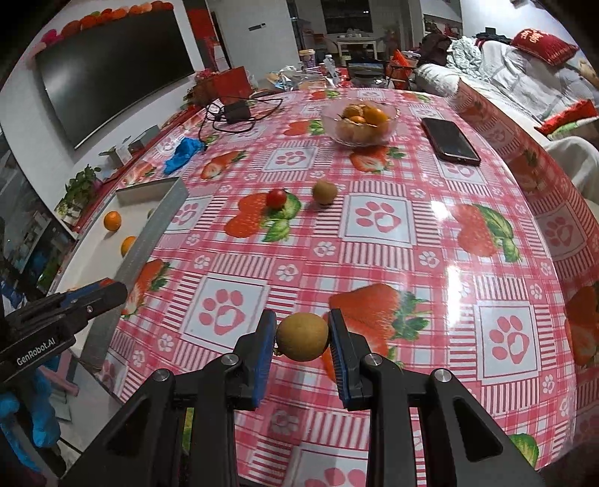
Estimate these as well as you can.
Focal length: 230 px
the on-screen vertical direction for getting the brown fruit at (325,192) to the brown longan is down
direction to move the brown fruit at (325,192) to reach the blue glove, left or right: left
The photo shows the black phone, relative to the brown fruit at (325,192), on the right.
The displacement taking the black phone at (451,141) to the brown longan at (302,336), expressed in the camera's left/right, up/down and forward/back, is 242 millimetres left, 222 millimetres down and 181 millimetres back.
